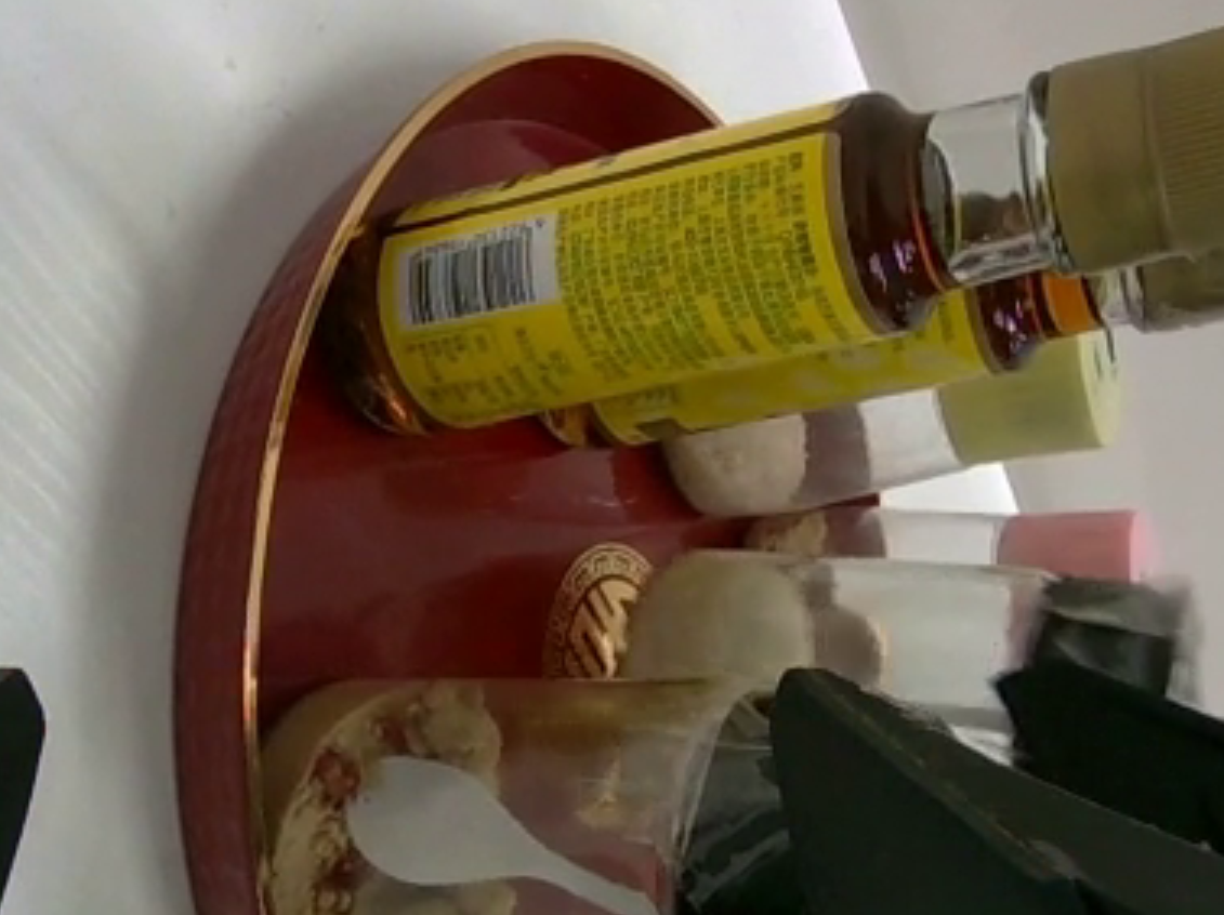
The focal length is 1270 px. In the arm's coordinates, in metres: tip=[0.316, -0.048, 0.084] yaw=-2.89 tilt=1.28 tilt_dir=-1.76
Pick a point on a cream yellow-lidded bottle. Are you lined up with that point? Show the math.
Cream yellow-lidded bottle: pixel (806, 231)
Going straight down, the gripper lands at: (27, 713)
Gap right in the picture ≈ 0.053 m
Gap up in the picture ≈ 0.069 m
Picture right, in the arm's axes = (cos(yaw), sin(yaw)) = (cos(-2.89), sin(-2.89)) = (-0.969, -0.249)
Picture up, in the arm's axes = (-sin(yaw), cos(yaw)) = (0.249, -0.969)
Move = gap right * picture right + gap up * picture up = 0.053 * (-0.969, -0.249) + 0.069 * (0.249, -0.969) = (-0.034, -0.080) m
Goal = tip + move = (0.316, -0.048) + (-0.034, -0.080) = (0.282, -0.128) m
Length of the move = sqrt((-0.034)^2 + (-0.080)^2) = 0.087 m
Lined up (within 0.02 m)? 0.087 >= 0.02, so no
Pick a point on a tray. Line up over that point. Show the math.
Tray: pixel (358, 553)
Going straight down, the gripper lands at: (27, 713)
Gap right in the picture ≈ 0.071 m
Gap up in the picture ≈ 0.034 m
Picture right, in the arm's axes = (cos(yaw), sin(yaw)) = (cos(-2.89), sin(-2.89)) = (-0.969, -0.249)
Picture up, in the arm's axes = (-sin(yaw), cos(yaw)) = (0.249, -0.969)
Move = gap right * picture right + gap up * picture up = 0.071 * (-0.969, -0.249) + 0.034 * (0.249, -0.969) = (-0.060, -0.051) m
Goal = tip + move = (0.316, -0.048) + (-0.060, -0.051) = (0.256, -0.099) m
Length of the move = sqrt((-0.060)^2 + (-0.051)^2) = 0.079 m
Lined up before moving (within 0.02 m)? 0.079 >= 0.02, so no
